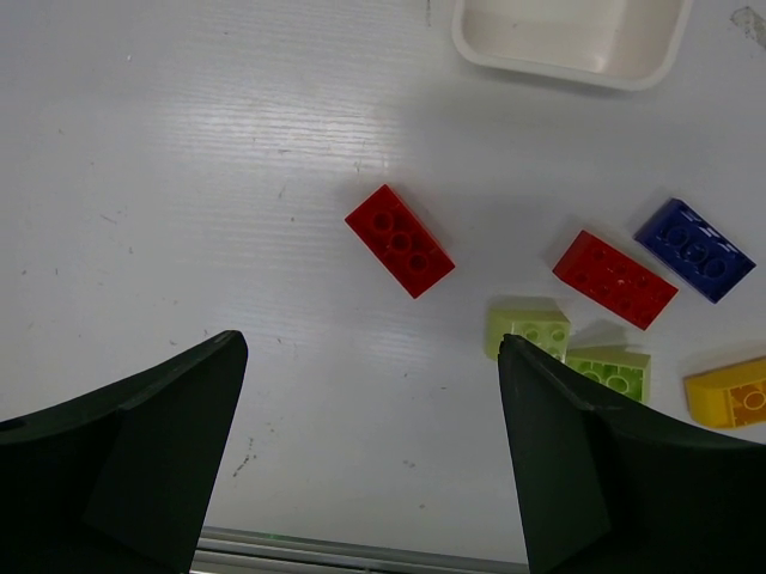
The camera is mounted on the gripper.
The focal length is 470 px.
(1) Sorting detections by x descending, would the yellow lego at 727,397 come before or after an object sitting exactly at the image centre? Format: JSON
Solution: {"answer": "before"}
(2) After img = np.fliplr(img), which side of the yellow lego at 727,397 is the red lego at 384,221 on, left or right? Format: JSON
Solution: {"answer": "right"}
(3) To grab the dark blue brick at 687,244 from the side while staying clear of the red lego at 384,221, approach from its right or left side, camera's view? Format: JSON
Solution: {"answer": "right"}
